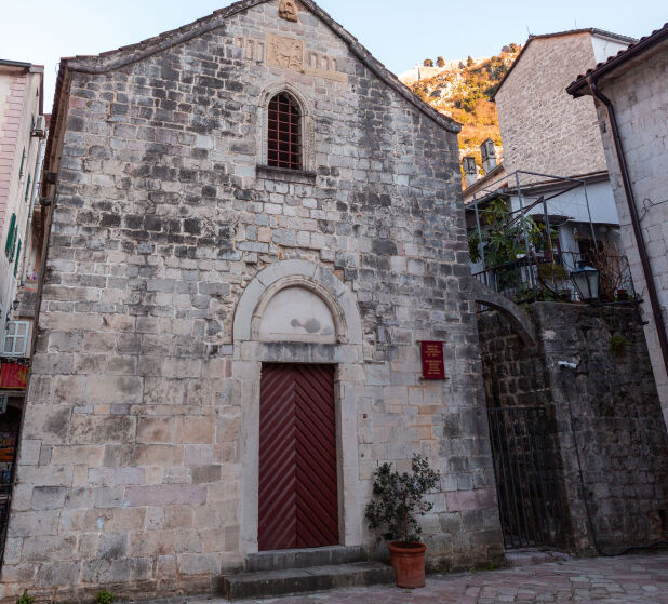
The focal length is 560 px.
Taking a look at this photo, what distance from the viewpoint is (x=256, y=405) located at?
783cm

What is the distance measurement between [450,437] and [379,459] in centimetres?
126

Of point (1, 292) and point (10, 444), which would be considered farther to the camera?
point (10, 444)

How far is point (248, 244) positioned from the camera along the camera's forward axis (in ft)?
27.0

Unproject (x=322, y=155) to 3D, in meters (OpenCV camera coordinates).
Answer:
(-0.20, -2.44, 9.13)

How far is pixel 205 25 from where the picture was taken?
869cm

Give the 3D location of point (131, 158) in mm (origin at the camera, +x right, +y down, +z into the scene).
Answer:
(-2921, -2074, 7807)

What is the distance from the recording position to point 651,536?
1037 cm

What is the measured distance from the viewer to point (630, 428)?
10.8 m

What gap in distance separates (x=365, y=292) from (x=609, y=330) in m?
5.37

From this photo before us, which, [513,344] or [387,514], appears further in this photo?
[513,344]

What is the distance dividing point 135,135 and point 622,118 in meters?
7.72

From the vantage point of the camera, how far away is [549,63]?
20725 mm

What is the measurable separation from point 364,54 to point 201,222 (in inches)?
176

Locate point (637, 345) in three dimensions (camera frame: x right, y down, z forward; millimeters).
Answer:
(5840, 806, 11264)

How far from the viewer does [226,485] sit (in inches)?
293

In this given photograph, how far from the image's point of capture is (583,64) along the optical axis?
63.6ft

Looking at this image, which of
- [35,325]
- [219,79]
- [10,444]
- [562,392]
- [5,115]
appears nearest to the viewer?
[35,325]

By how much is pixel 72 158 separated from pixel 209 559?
5611mm

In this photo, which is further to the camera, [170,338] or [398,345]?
[398,345]

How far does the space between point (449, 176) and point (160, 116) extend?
5071mm

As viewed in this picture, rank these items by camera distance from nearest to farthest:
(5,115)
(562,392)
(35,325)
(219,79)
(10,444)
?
(35,325)
(219,79)
(562,392)
(5,115)
(10,444)

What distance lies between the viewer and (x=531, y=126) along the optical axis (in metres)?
21.6
